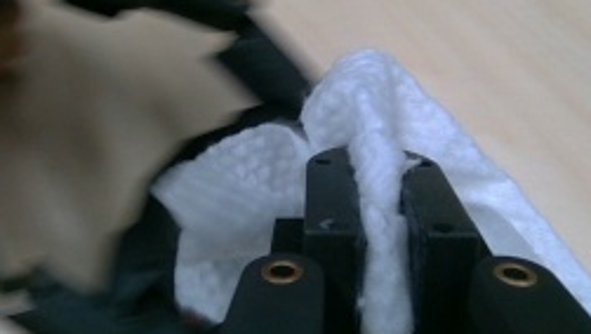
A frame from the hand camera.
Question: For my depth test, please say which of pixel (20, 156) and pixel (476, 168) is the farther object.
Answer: pixel (20, 156)

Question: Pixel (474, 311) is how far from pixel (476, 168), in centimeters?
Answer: roughly 4.6 cm

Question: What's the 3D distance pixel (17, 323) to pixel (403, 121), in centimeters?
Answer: roughly 8.7 cm

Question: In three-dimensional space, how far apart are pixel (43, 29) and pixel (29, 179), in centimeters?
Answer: roughly 7.0 cm

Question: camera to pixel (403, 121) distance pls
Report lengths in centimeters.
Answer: roughly 10.7 cm

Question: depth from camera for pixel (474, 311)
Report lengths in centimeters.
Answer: roughly 6.6 cm

